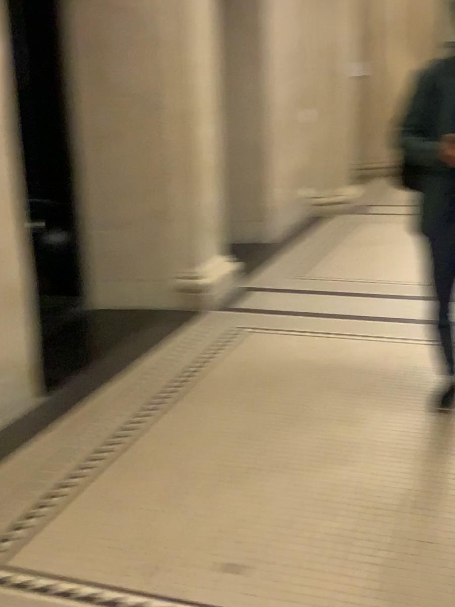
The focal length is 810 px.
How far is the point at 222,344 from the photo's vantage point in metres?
4.88

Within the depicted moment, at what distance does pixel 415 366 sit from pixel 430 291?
799 mm

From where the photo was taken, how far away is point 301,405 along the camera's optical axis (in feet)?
13.0

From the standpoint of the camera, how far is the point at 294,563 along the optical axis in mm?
2617

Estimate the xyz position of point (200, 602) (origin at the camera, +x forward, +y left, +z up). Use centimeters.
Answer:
(241, 8, -89)

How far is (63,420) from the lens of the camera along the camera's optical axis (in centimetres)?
383

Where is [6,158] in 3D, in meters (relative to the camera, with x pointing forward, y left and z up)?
(3.63, 0.99, 0.65)

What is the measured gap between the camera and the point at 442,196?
11.4 feet

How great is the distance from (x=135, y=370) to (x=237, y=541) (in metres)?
1.84

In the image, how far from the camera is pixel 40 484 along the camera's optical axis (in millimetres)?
3216

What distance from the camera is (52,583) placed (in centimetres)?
254

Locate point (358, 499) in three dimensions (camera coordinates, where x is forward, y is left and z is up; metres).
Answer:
(3.02, -0.49, -0.73)

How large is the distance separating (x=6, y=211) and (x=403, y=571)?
2.28 m

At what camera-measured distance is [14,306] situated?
3.77m

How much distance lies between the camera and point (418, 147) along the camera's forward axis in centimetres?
345
